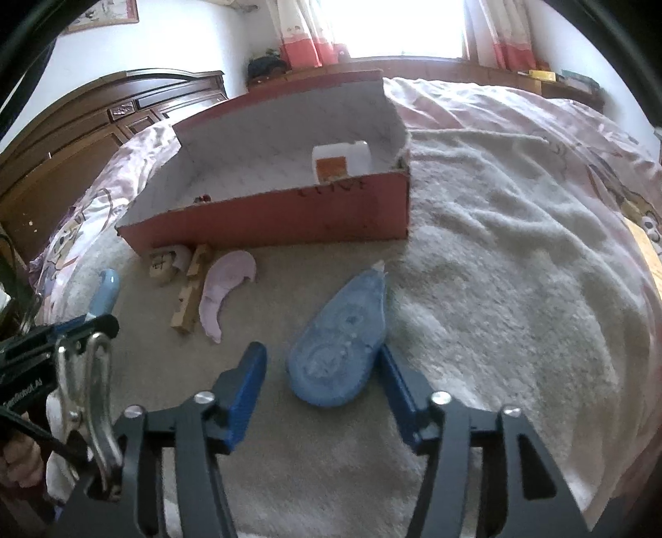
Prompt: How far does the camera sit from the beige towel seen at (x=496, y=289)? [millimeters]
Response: ~125 mm

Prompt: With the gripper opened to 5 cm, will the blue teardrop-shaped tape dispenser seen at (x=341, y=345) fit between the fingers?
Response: yep

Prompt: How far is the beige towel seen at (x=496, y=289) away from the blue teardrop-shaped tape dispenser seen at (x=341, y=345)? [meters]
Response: ~0.100 m

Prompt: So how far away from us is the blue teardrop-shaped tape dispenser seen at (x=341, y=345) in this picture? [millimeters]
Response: ~111 mm

